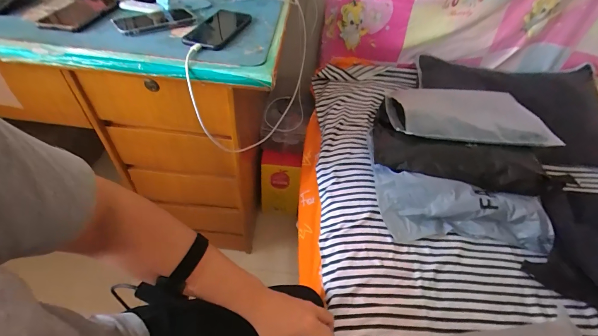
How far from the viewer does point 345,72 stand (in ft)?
3.408

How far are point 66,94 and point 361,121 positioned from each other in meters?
0.738

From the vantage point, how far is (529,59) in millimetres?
1032

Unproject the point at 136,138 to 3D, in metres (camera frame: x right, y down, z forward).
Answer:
(-0.384, -0.071, 0.694)

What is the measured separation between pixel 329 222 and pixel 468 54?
2.631 ft

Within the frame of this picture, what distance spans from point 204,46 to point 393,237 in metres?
0.555

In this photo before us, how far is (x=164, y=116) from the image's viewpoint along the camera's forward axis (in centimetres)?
64.7

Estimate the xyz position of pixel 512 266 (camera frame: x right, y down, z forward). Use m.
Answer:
(0.488, 0.225, 0.675)

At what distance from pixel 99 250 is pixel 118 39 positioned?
15.80 inches

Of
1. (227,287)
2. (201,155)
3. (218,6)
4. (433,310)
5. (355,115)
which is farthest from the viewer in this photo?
(355,115)

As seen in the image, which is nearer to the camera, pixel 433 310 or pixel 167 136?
pixel 433 310

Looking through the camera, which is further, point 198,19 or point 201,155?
point 201,155

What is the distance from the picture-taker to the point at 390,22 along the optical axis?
975mm

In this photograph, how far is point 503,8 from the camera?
3.017 feet

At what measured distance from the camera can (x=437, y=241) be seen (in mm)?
680

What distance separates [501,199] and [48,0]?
111.2cm

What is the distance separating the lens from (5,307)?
19.2 cm

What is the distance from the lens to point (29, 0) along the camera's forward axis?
61.2cm

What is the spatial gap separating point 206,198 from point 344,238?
17.07 inches

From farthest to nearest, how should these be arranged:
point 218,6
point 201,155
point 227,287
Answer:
point 201,155
point 218,6
point 227,287

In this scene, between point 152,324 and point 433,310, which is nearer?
point 152,324

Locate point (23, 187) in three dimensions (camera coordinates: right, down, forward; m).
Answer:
(-0.224, 0.016, 0.240)

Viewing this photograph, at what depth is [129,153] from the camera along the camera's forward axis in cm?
73.6
